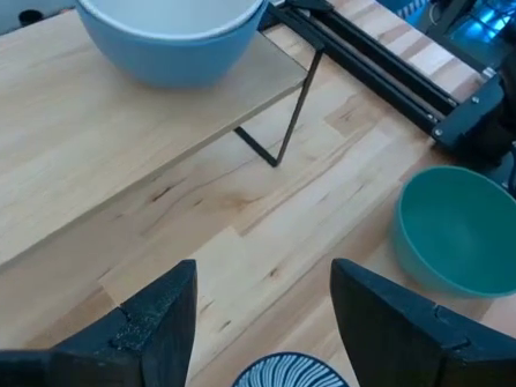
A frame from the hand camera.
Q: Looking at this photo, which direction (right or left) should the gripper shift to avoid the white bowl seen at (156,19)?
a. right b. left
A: a
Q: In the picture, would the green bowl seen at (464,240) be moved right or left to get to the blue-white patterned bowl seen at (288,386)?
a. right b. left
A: b
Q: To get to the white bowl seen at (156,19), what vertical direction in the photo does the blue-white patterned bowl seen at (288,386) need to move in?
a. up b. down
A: a
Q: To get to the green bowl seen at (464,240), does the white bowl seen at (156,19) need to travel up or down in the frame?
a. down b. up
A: a
